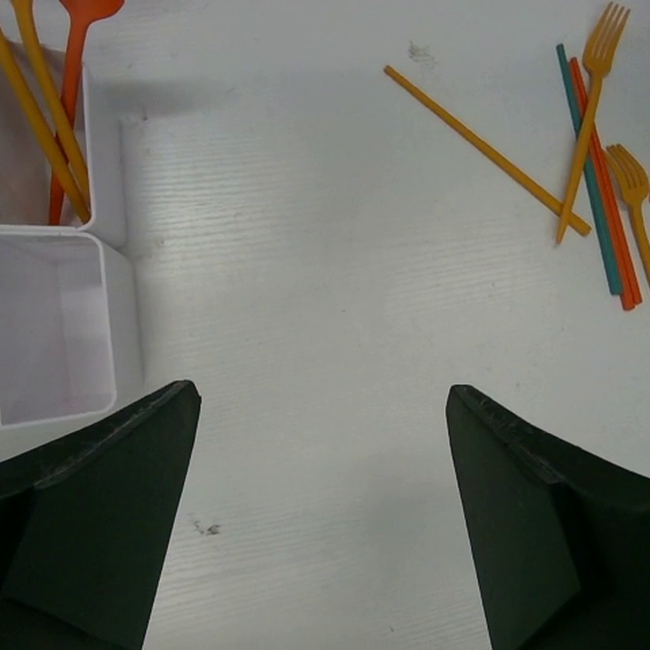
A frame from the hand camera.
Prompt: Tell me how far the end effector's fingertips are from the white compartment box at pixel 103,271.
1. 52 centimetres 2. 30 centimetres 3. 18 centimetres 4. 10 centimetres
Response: 3

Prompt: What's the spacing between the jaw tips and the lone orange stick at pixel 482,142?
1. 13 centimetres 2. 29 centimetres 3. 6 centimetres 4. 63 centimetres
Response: 2

